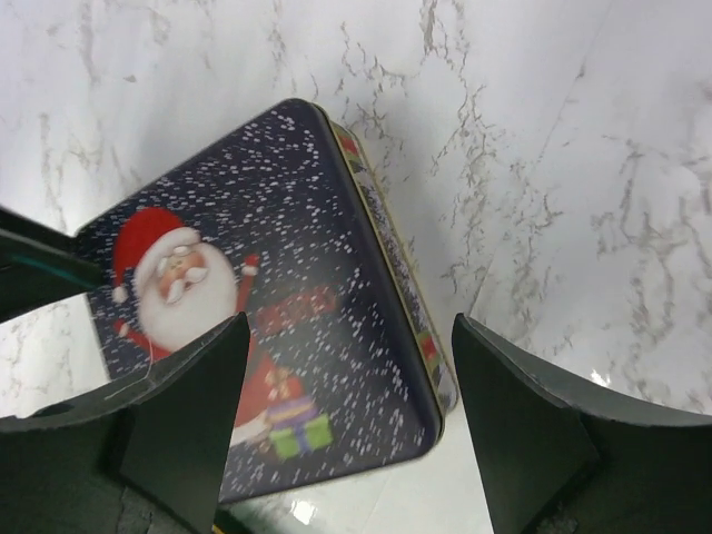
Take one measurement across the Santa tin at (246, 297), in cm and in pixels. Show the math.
Real size ≈ 16.3 cm
Edge pixels: (192, 158), (318, 481)
Size in the image = √((318 - 192)² + (481 - 158)²) = 347 px
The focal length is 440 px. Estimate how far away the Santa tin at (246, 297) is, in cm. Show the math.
Depth = focal length × real size / size in the image = 440 × 16.3 / 347 = 20.7 cm
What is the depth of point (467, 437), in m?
0.226
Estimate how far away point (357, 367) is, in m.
0.186
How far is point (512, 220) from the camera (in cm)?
21.2
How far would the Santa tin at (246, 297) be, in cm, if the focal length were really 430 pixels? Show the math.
Depth = focal length × real size / size in the image = 430 × 16.3 / 347 = 20.2 cm
